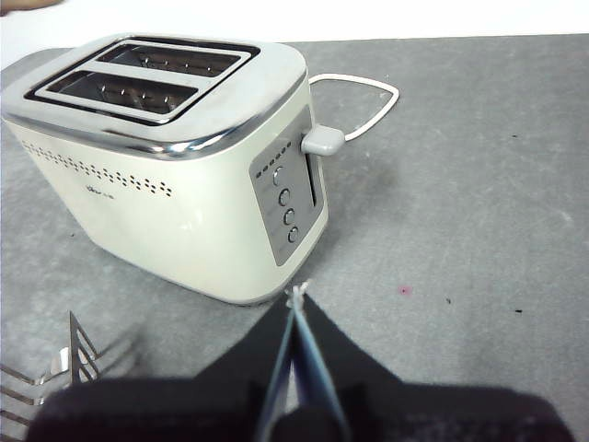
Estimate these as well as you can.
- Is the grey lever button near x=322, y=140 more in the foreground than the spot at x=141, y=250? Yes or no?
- yes
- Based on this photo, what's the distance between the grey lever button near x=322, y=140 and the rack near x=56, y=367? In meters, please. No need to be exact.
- Approximately 0.29 meters.
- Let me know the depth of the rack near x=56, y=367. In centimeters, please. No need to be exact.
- It's about 35 centimeters away.
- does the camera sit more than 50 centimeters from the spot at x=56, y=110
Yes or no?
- no
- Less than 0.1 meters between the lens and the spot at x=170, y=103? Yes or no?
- no
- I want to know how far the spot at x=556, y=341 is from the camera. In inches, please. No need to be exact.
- Looks like 12 inches.
